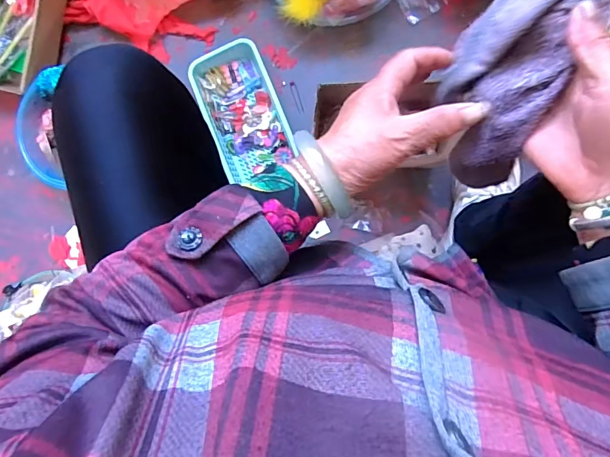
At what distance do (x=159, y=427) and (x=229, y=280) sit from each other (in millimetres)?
139

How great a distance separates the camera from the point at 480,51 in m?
0.335

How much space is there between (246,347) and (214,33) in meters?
0.742

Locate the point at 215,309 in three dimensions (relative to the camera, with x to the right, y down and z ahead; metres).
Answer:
(-0.051, 0.045, 0.243)

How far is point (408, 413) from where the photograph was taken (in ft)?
0.594

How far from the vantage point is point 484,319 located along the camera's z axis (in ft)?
0.835

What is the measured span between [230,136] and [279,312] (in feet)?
2.008

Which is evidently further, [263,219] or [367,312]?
[263,219]

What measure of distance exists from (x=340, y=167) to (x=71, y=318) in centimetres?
20.8

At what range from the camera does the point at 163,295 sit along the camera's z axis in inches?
11.52

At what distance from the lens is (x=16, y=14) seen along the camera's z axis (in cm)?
74.8

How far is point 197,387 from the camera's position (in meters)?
0.196

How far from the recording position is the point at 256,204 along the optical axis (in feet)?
0.987

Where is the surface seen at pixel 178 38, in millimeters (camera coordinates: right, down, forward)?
(-236, -354, 782)

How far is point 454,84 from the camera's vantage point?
13.77 inches

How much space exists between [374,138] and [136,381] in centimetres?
21.4

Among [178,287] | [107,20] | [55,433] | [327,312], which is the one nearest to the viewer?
[55,433]

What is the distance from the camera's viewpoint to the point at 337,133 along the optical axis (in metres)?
0.322

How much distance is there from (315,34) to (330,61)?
0.055 m

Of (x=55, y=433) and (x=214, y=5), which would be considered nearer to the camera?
(x=55, y=433)

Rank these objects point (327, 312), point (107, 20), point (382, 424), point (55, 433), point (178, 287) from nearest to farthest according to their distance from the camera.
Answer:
1. point (55, 433)
2. point (382, 424)
3. point (327, 312)
4. point (178, 287)
5. point (107, 20)

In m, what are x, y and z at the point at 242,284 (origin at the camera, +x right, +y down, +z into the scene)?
(-0.047, 0.040, 0.316)
